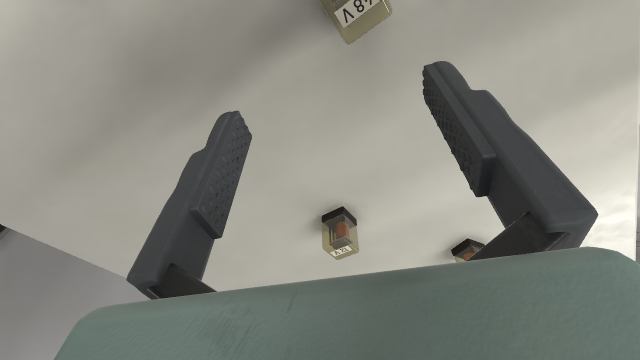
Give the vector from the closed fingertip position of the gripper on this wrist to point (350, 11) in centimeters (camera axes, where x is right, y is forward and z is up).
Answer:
(1.5, 5.1, 7.1)

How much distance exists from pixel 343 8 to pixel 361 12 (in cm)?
1.2

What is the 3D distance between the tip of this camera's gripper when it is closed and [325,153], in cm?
19.6

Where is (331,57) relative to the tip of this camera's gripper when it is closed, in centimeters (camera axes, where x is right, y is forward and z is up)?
(0.6, 12.3, 7.3)

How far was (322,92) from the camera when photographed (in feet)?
0.906

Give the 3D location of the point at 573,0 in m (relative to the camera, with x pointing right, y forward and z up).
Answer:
(0.195, 0.223, 0.138)

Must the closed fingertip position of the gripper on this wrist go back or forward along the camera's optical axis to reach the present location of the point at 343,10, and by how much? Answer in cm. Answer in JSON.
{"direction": "forward", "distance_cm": 5.0}

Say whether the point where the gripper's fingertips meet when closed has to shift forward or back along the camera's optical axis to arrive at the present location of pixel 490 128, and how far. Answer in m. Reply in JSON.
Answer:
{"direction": "back", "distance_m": 0.050}

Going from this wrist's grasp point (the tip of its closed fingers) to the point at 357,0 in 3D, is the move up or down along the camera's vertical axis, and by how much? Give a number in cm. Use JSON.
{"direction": "up", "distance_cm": 7.5}

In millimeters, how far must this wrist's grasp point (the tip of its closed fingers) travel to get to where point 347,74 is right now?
149

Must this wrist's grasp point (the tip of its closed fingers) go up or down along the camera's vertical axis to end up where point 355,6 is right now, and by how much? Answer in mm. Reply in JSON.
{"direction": "up", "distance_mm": 73}

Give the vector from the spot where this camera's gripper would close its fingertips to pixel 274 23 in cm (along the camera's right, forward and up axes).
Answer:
(-4.1, 10.5, 9.3)

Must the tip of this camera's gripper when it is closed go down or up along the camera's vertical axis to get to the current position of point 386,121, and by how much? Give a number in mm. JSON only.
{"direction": "up", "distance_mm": 26}

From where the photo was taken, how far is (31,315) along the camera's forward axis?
1145mm

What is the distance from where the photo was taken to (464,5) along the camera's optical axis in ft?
0.742

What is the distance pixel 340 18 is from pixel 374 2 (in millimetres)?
22

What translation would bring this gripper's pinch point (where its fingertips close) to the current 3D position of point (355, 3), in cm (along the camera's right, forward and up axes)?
(1.7, 4.8, 7.4)

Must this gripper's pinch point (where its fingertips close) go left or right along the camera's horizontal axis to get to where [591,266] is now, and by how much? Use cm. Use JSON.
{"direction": "right", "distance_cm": 2.9}

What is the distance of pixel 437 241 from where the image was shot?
1.443ft
